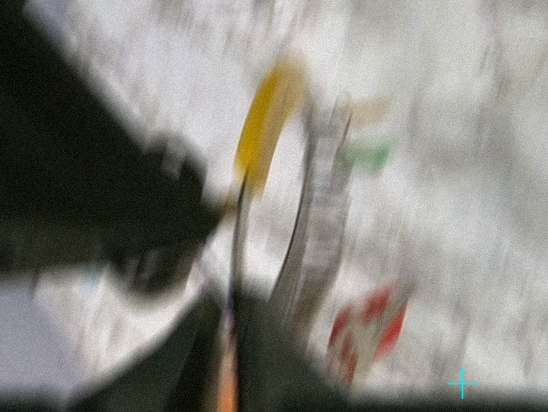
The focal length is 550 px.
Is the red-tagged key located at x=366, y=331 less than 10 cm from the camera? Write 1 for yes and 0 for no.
0
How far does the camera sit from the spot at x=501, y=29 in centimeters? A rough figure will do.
29
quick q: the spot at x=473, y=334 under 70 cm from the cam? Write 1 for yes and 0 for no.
1
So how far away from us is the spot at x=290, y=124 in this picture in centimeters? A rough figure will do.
41
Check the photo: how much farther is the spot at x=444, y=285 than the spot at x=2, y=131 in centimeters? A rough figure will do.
21
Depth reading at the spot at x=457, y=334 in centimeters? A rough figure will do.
33
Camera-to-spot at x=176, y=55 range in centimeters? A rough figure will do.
49
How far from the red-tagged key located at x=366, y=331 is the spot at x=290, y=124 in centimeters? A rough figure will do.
24
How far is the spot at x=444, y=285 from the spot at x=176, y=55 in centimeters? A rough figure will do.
30
